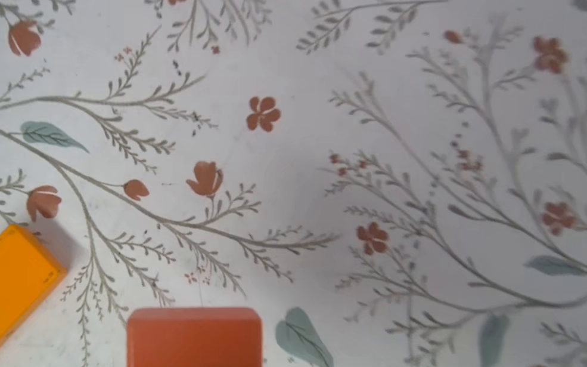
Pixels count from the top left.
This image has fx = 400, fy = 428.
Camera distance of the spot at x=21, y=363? 14.3 centimeters or so.
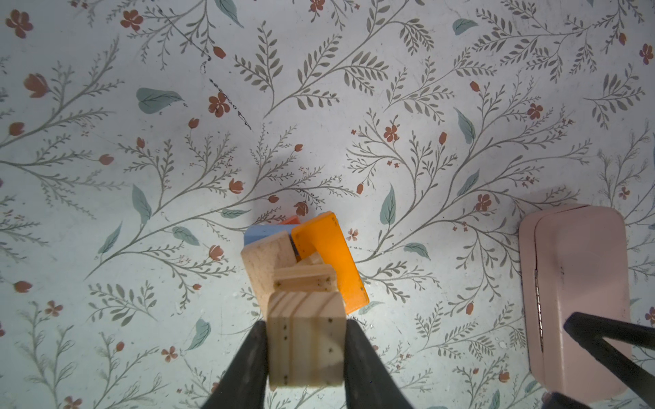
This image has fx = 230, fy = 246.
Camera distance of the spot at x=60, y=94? 16.8 centimeters or so.
